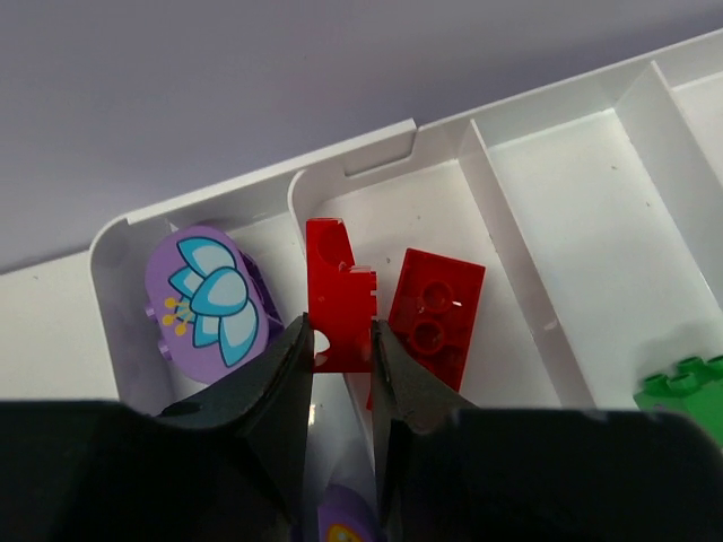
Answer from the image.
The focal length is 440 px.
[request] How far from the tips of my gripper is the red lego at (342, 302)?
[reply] approximately 1.8cm
